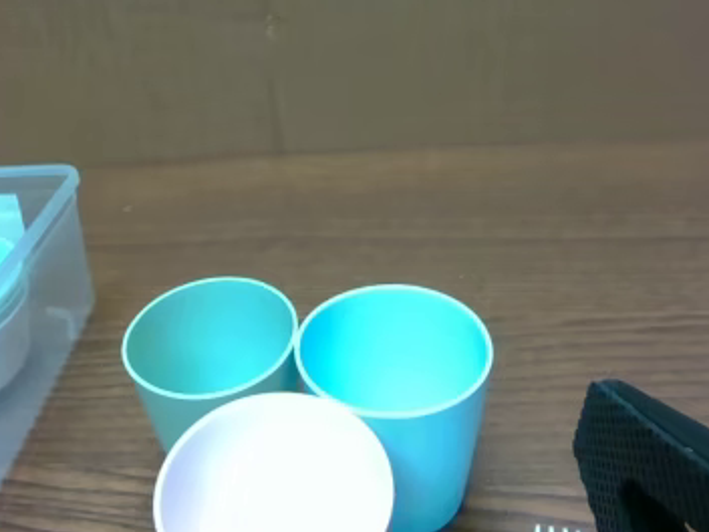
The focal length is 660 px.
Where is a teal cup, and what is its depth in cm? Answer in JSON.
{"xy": [395, 341], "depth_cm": 29.2}
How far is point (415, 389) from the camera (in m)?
0.29
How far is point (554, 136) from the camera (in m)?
0.59
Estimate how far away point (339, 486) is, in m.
0.21
